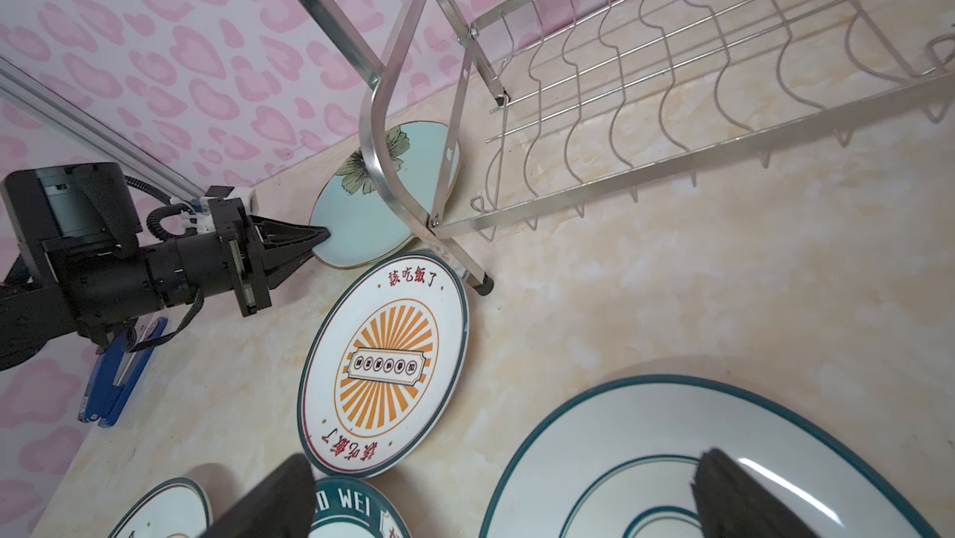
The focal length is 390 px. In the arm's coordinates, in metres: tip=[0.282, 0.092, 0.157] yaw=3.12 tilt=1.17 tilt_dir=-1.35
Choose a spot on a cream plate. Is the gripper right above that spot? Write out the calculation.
Cream plate: pixel (590, 527)
Going straight down, the gripper lands at: (637, 520)
Offset right in the image ~ -0.025 m
Offset up in the image ~ -0.002 m
Image right, in the arm's axes = (cos(yaw), sin(yaw)) = (cos(3.12), sin(3.12)) = (-1.000, 0.022)
Image up, in the arm's axes = (-sin(yaw), cos(yaw)) = (-0.022, -1.000)
Move = offset right * image right + offset up * image up = -0.025 * (-1.000, 0.022) + (-0.002) * (-0.022, -1.000) = (0.025, 0.001) m
Target = tip + move = (0.282, 0.092) + (0.025, 0.001) = (0.307, 0.093) m
Distance to move = sqrt(0.025**2 + 0.001**2) = 0.025 m
Lined up (within 0.02 m)? 0.025 >= 0.02, so no
